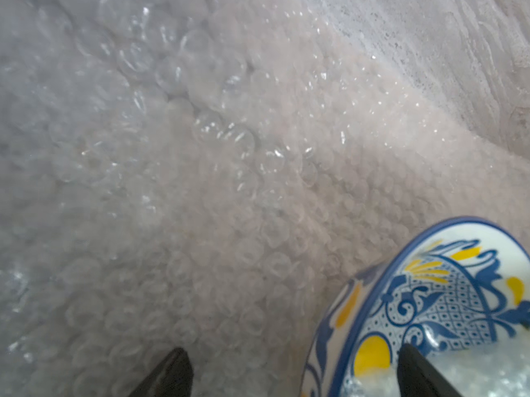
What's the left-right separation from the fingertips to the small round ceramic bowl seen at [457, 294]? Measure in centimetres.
Estimate: 7.5 cm right.

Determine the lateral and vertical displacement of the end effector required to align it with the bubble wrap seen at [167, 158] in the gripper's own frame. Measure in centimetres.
Shift 4.7 cm left and 5.5 cm up.

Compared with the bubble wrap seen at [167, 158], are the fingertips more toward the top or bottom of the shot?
The fingertips are closer to the bottom edge than the bubble wrap seen at [167, 158].

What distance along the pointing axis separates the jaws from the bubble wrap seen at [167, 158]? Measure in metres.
Looks like 0.036 m.

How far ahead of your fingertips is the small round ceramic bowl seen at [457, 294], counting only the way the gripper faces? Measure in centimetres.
3.2 cm forward.

